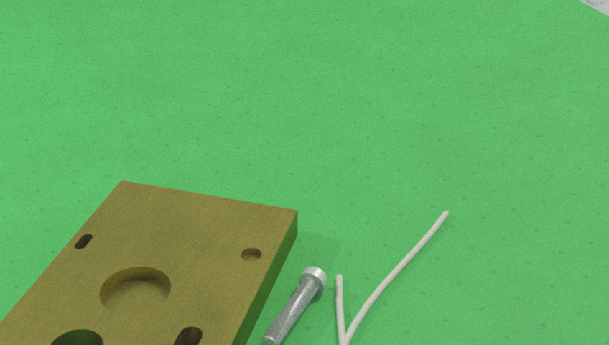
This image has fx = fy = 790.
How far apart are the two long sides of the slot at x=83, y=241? 0.008 metres
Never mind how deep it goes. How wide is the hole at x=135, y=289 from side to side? 0.046 metres
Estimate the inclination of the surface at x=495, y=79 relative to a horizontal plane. 0 deg
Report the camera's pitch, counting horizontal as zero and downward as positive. 34 deg
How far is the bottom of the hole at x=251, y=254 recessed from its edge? 0.005 metres
